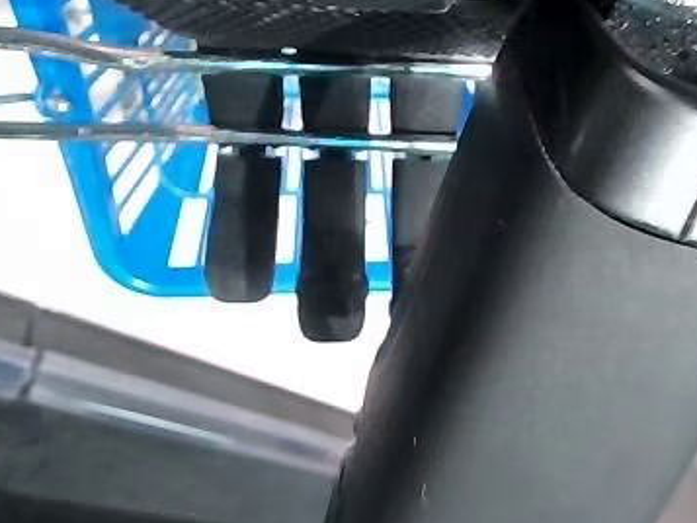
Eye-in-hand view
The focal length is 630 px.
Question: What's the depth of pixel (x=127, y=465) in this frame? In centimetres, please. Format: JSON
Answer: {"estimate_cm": 83.4}

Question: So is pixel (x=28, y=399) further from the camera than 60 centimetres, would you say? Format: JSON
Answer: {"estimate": true}

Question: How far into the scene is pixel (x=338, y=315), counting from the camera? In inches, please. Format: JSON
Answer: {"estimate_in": 6.0}

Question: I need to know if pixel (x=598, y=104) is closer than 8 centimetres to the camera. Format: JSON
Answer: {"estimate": true}

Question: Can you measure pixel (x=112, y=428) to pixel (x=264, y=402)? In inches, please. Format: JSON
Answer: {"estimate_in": 8.8}

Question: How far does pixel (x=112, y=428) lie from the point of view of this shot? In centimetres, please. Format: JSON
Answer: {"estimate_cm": 78.6}

